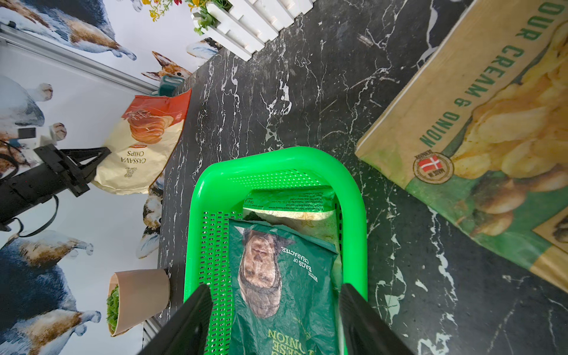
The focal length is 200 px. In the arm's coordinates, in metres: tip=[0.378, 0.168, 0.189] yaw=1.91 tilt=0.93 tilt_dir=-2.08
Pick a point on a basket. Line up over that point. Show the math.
Basket: pixel (298, 166)
Going straight down, the gripper lands at: (345, 265)
Offset right in the picture ≈ -0.043 m
Offset up in the picture ≈ 0.081 m
Picture right, in the arm's axes = (cos(yaw), sin(yaw)) = (cos(1.91), sin(1.91)) = (-0.333, 0.943)
Picture up, in the arm's axes = (-sin(yaw), cos(yaw)) = (-0.943, -0.333)
Move = offset right × picture right + offset up × picture up = -0.043 × (-0.333, 0.943) + 0.081 × (-0.943, -0.333) = (-0.062, -0.068) m
New position = tip + move = (0.378, 0.168) + (-0.062, -0.068) = (0.316, 0.100) m
Distance to move = √((-0.062)² + (-0.068)²) = 0.092 m
Lined up before the move (within 0.02 m)? 0.092 ≥ 0.02, so no
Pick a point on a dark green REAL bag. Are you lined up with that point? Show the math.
Dark green REAL bag: pixel (281, 261)
Going straight down, the gripper lands at: (345, 265)
Offset right in the picture ≈ -0.108 m
Offset up in the picture ≈ -0.018 m, ignoring height (the point only appears above the landing spot because of the viewpoint)
Picture right, in the arm's axes = (cos(yaw), sin(yaw)) = (cos(1.91), sin(1.91)) = (-0.333, 0.943)
Picture up, in the arm's axes = (-sin(yaw), cos(yaw)) = (-0.943, -0.333)
Move = offset right × picture right + offset up × picture up = -0.108 × (-0.333, 0.943) + (-0.018) × (-0.943, -0.333) = (0.053, -0.096) m
New position = tip + move = (0.378, 0.168) + (0.053, -0.096) = (0.431, 0.072) m
Distance to move = √(0.053² + (-0.096)²) = 0.110 m
Lined up (within 0.02 m)? 0.110 ≥ 0.02, so no
